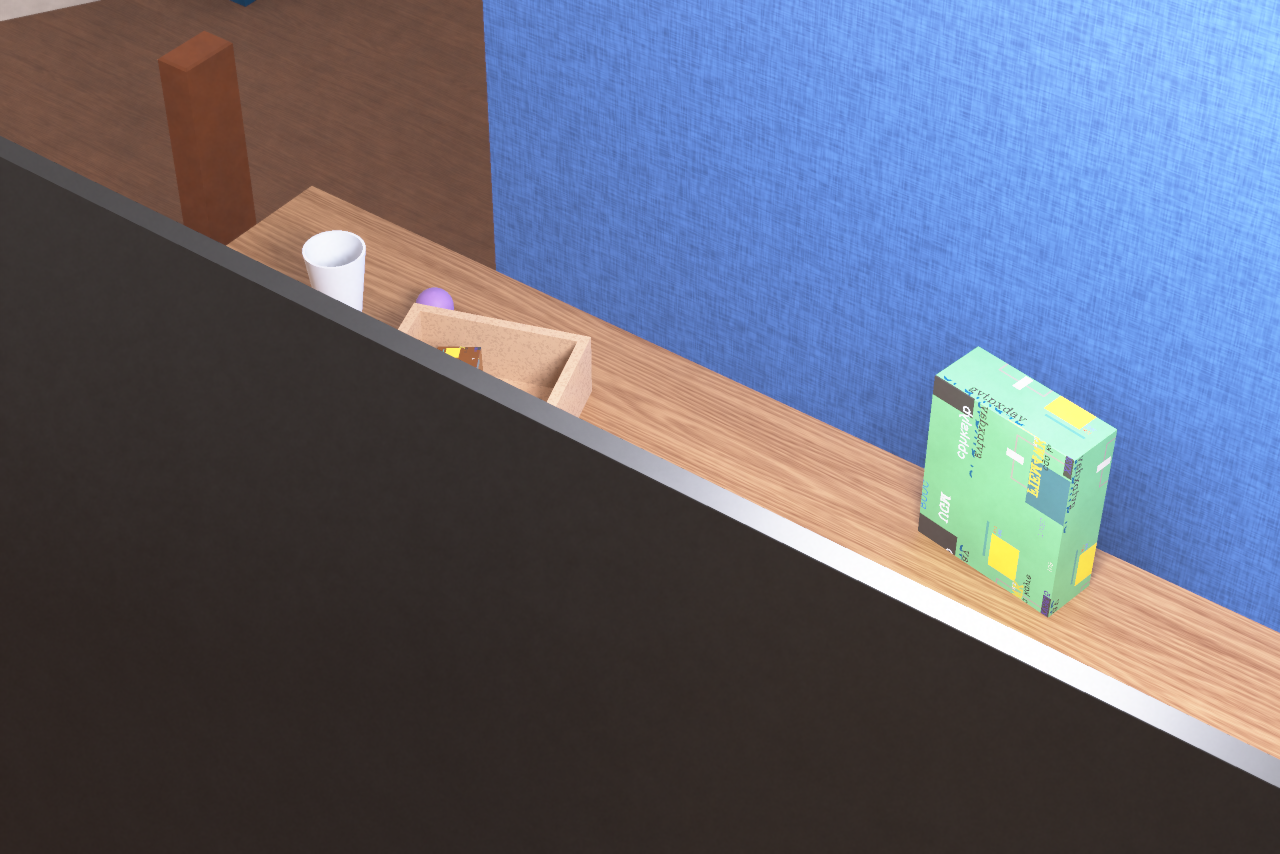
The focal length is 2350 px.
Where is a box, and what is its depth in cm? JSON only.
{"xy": [1015, 480], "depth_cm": 221.5}
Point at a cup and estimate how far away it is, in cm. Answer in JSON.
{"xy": [337, 265], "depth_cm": 262.5}
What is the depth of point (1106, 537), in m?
2.828
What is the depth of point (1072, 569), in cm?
226.0
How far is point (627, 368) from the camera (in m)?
2.559
